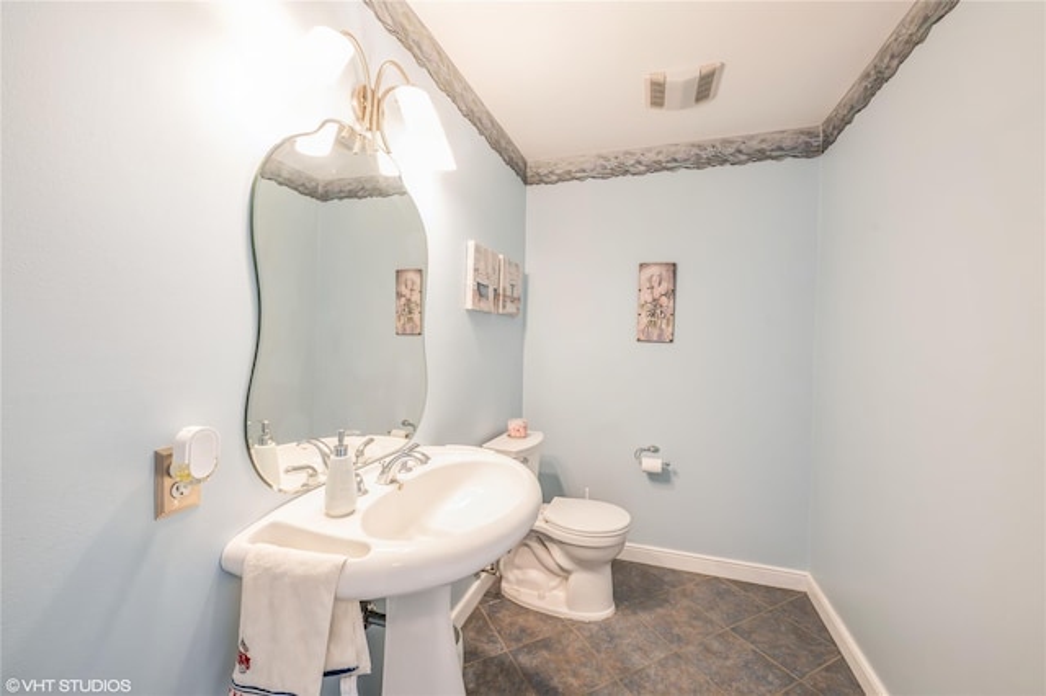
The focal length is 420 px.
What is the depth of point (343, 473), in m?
0.988
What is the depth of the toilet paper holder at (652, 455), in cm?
235.3
